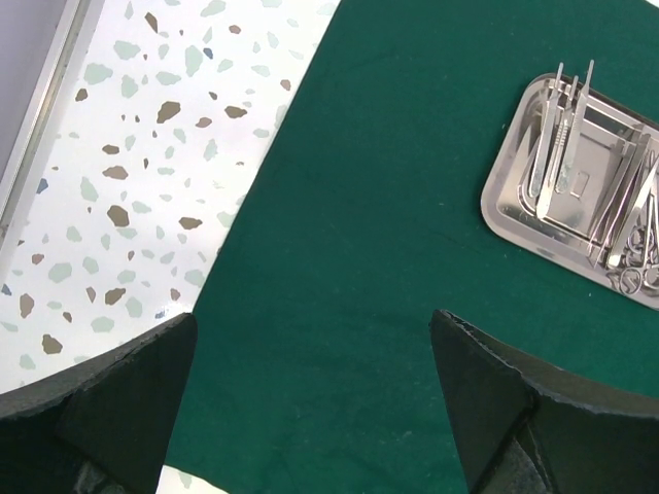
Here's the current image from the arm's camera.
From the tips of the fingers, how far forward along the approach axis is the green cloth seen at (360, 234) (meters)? 0.18 meters
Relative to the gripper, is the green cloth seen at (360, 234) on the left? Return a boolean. false
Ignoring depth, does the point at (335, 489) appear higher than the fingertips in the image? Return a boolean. false
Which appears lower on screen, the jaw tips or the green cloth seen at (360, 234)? the jaw tips
